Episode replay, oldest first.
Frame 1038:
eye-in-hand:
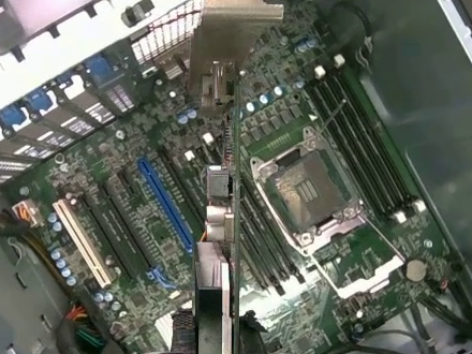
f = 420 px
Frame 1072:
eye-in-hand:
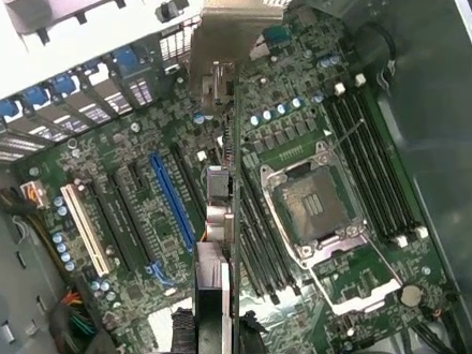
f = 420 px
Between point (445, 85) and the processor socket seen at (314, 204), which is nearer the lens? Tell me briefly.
Point (445, 85) is closer.
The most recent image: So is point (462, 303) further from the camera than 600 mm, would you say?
Nope
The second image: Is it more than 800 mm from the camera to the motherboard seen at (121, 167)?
Nope
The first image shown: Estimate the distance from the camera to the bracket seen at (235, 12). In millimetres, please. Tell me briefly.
Around 122 mm.
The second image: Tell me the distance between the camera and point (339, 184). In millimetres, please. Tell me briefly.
396 mm, roughly.
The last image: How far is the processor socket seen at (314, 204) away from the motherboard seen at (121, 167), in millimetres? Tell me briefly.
Close to 180 mm.
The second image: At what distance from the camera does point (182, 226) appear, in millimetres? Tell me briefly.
It's about 372 mm away.
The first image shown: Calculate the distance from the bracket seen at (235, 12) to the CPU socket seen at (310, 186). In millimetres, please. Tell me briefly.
About 282 mm.
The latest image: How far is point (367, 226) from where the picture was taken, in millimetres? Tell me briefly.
Close to 397 mm.
